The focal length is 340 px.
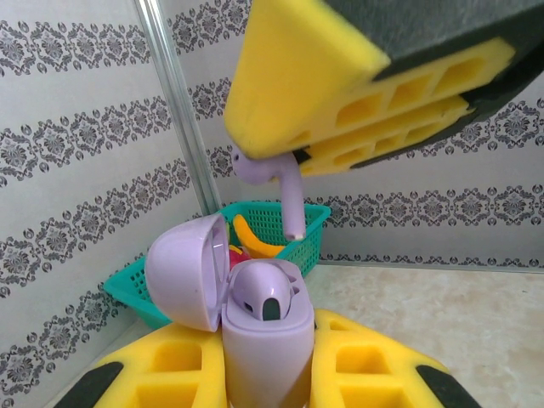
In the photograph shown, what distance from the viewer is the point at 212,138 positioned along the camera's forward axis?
735mm

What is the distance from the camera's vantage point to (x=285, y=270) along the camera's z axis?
0.084m

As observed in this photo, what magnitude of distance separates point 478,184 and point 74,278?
0.667 metres

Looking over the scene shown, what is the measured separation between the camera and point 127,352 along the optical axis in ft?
0.218

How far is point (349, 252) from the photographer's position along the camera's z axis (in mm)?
705

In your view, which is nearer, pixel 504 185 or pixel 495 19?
pixel 495 19

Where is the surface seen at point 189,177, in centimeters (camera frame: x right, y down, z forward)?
(-17.4, -6.7, 76.2)

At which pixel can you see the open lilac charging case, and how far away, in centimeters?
(264, 341), 6.5 centimeters

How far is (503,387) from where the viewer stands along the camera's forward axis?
34.5 cm

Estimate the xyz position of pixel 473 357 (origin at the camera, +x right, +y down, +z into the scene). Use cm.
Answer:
(24.2, 17.5, 38.5)

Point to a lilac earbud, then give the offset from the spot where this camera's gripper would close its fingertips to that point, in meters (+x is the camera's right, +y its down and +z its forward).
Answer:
(291, 200), offset (0.006, -0.036, -0.004)

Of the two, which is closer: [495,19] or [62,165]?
[495,19]

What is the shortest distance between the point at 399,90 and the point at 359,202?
0.596 metres

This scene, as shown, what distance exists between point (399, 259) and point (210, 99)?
0.504 meters

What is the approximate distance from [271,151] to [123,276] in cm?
56.0

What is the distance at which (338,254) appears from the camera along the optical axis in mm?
719

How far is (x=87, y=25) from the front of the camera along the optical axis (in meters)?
0.555

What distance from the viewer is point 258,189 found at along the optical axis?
29.20 inches
